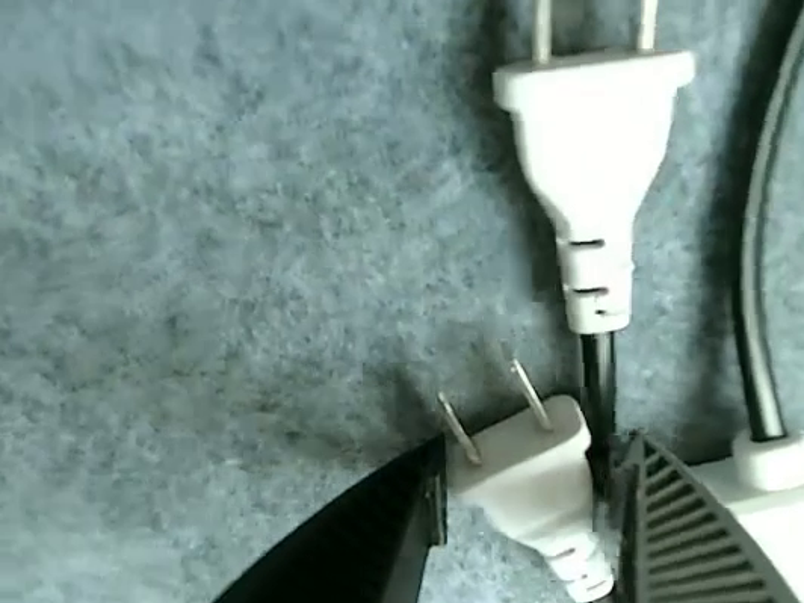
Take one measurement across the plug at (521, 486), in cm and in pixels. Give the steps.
Actual span ≈ 2.2 cm
Opposite edges: (459, 497), (590, 476)
Span in the image = sqrt((590 - 459)^2 + (497 - 476)^2) = 133 px
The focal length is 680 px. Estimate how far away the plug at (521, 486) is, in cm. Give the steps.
Depth = focal length * actual span / span in the image = 680 * 2.2 / 133 = 11.2 cm
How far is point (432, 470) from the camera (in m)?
0.112
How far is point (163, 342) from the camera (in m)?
0.109
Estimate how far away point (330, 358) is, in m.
0.111
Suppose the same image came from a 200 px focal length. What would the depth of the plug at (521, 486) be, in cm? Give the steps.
Depth = focal length * actual span / span in the image = 200 * 2.2 / 133 = 3.3 cm
